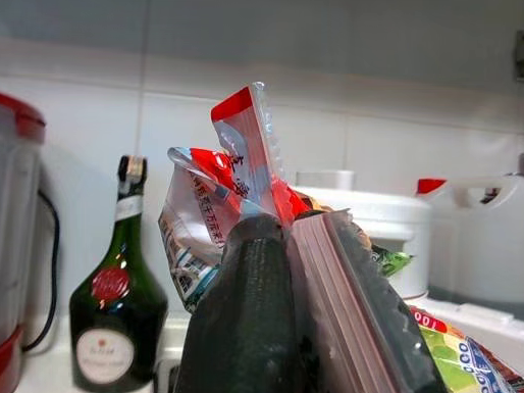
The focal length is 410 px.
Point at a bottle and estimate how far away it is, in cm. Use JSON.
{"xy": [118, 305], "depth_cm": 40.8}
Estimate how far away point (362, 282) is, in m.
0.064
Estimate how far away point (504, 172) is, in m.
0.652
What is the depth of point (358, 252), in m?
0.069
